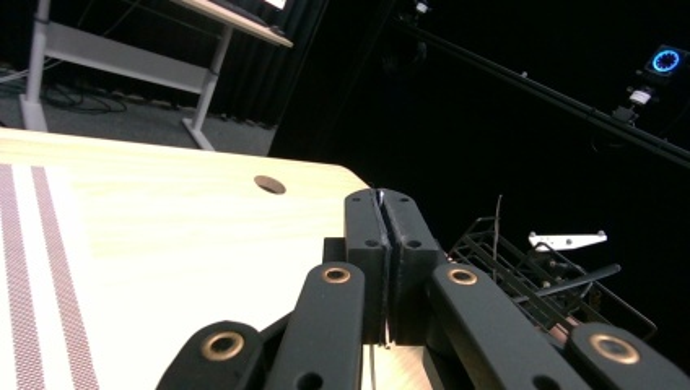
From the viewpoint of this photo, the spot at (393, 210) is 0.3 feet away.
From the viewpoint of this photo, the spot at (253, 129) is 8.7 feet away.
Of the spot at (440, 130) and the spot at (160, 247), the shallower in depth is the spot at (160, 247).
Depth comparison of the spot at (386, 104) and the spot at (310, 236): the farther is the spot at (386, 104).
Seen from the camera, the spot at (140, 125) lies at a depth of 6.2 feet.
